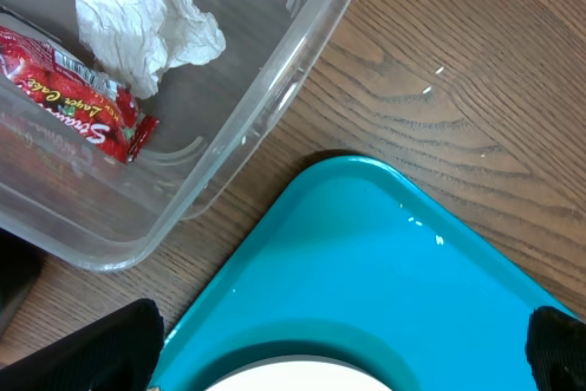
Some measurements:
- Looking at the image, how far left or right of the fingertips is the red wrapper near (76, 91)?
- Left: 13.5 centimeters
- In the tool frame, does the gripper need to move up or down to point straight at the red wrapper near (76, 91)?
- Up
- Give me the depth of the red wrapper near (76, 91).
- 19.0 centimeters
